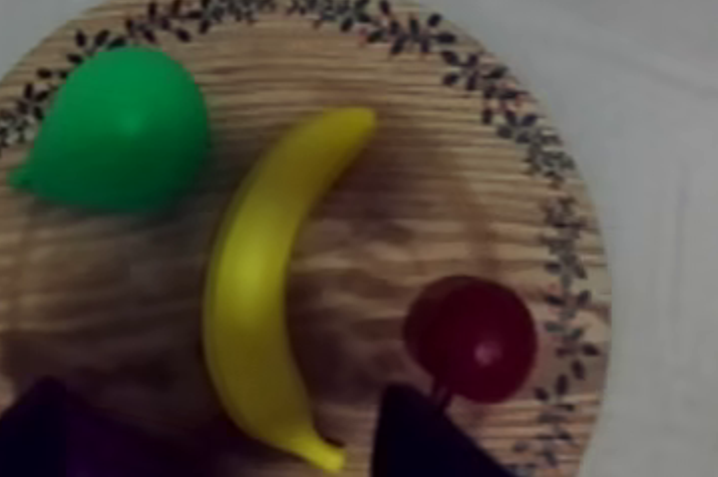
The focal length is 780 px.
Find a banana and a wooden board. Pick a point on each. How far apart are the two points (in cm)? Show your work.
Banana: pixel (259, 273), depth ≈ 29.6 cm
Wooden board: pixel (466, 111), depth ≈ 32.1 cm
Difference across the image ≈ 11.3 cm
Depth difference = 32.1 − 29.6 = 2.5 cm
Total distance = √(difference across the image² + depth difference²) = √(11.3² + 2.5²) = 11.6 cm
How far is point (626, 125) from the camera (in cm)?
32.7
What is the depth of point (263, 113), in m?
0.334
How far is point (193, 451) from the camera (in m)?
0.325
